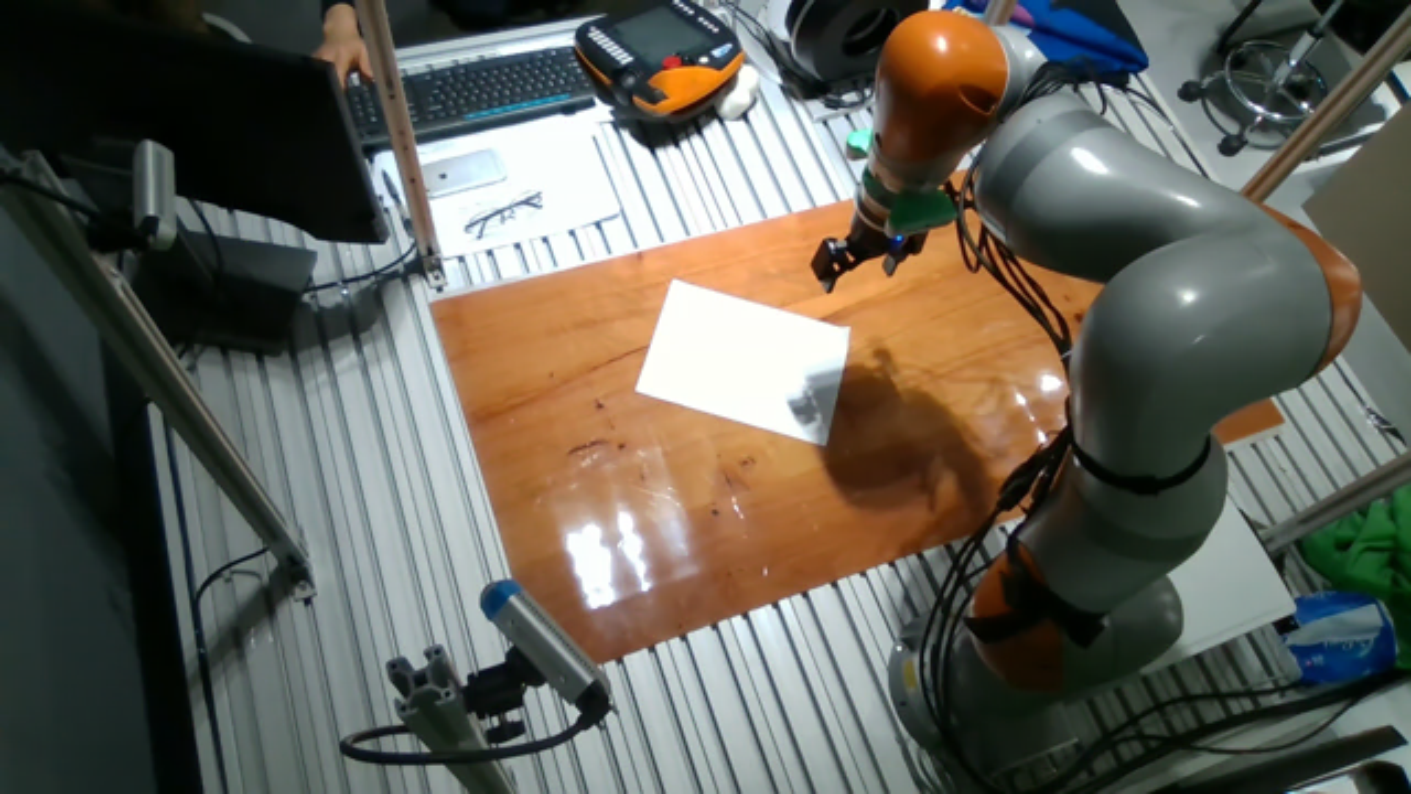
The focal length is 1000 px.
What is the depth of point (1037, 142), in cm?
85.1
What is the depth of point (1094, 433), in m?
0.788
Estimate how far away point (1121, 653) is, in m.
0.957
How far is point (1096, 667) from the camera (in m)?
0.951
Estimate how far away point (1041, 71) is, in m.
0.990
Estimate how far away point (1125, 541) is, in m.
0.854
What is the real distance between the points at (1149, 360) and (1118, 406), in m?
0.047
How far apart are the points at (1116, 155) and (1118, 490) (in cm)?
27.6
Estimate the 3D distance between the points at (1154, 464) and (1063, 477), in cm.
12.7
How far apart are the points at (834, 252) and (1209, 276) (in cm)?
56.7
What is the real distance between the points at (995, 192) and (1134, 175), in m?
0.115
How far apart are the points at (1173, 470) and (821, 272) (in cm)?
57.8
